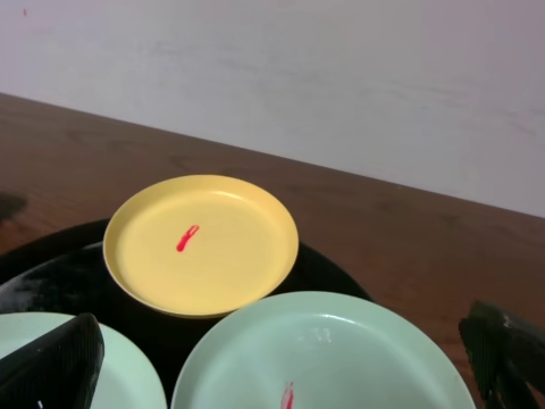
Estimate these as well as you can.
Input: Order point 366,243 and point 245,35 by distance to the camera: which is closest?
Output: point 366,243
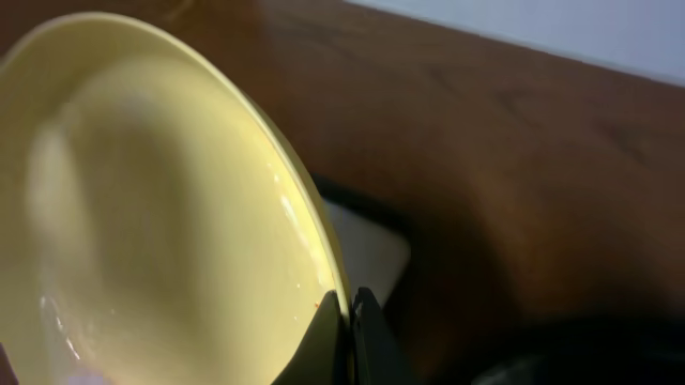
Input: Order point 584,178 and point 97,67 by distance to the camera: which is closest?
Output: point 97,67
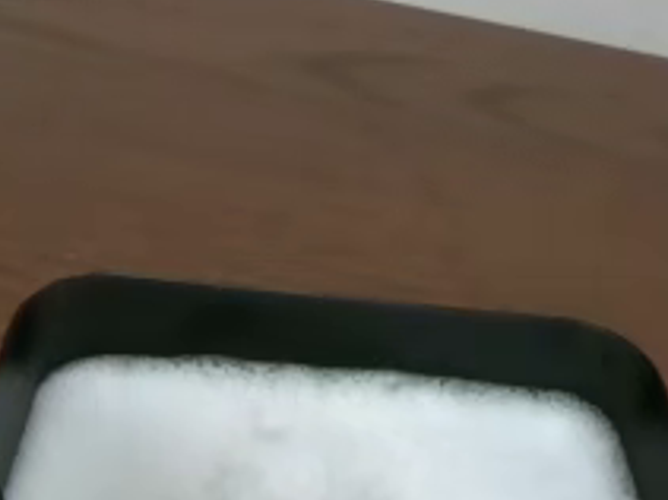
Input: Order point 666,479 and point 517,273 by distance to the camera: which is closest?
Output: point 666,479
